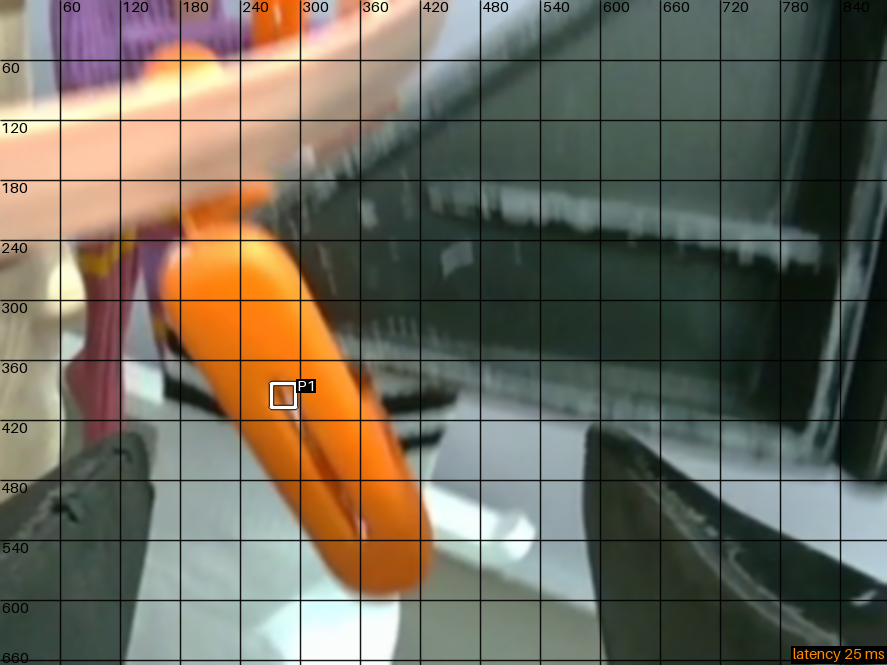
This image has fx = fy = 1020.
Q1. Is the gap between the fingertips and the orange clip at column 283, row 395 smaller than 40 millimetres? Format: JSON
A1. {"value": true}

